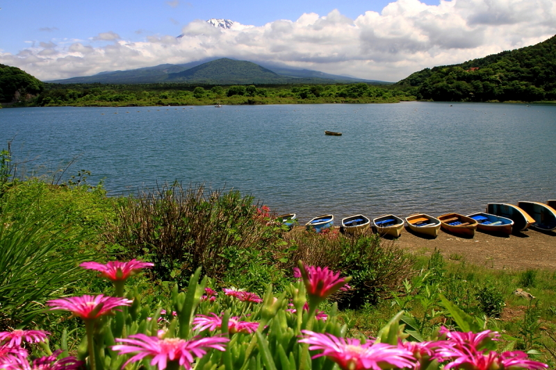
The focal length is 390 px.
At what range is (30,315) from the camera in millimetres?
2383

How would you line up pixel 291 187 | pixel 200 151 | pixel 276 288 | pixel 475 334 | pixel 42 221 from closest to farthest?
pixel 475 334 < pixel 42 221 < pixel 276 288 < pixel 291 187 < pixel 200 151

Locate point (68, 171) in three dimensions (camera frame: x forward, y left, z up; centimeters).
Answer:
(2186, 1179, 74)

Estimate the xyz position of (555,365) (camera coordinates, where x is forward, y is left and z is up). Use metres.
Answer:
(4.11, -2.94, -1.91)

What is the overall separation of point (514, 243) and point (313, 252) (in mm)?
10524

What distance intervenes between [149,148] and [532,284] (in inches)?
1217

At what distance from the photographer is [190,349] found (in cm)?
86

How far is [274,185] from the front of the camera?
70.1 ft

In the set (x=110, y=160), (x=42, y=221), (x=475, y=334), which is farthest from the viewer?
(x=110, y=160)

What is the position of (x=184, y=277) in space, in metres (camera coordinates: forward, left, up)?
(4.96, 1.19, -1.18)

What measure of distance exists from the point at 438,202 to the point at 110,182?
1704 cm

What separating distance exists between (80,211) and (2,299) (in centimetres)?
395

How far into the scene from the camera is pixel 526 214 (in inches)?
601

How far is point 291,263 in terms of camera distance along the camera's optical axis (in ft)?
20.5

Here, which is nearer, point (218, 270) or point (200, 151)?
point (218, 270)

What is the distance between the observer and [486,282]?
23.5 ft

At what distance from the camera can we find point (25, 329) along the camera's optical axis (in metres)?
2.86

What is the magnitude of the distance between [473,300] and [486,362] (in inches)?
259

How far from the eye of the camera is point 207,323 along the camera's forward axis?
4.11 feet

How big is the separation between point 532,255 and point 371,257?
8.60 metres

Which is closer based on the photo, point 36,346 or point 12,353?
point 12,353

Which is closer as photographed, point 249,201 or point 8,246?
point 8,246

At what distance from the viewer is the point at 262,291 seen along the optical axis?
447cm
